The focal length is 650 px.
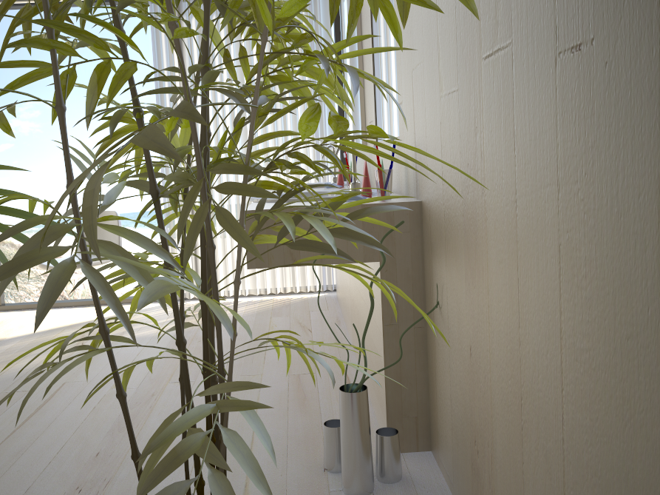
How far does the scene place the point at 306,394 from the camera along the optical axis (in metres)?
2.60

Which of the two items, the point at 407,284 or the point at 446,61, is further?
the point at 407,284

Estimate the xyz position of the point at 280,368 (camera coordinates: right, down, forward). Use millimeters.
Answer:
(-221, 540, 2941)

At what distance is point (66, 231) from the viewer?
66 centimetres

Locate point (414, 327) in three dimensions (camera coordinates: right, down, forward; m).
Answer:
(0.26, 0.24, 2.00)

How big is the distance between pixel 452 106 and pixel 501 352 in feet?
1.92

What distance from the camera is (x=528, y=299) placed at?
3.59 ft

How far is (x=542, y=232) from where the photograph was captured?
101 centimetres

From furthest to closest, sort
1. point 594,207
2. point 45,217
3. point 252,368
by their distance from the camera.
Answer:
point 252,368, point 594,207, point 45,217

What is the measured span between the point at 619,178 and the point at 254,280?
12.5 ft

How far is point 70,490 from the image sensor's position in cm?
191

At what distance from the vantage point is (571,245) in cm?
91

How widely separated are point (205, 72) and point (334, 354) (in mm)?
2416

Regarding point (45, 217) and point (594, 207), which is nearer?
point (45, 217)

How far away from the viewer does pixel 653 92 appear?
0.68m

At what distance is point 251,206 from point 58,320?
257 cm

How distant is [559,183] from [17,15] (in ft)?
2.71

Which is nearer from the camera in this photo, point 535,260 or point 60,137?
point 535,260

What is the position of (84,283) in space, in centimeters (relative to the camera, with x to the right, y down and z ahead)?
(-539, 78, 1432)

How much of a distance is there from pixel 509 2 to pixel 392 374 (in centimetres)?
123

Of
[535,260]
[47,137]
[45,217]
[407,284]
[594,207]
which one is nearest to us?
[45,217]

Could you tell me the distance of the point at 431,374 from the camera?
1978mm

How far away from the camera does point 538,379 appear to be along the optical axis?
1.08 metres
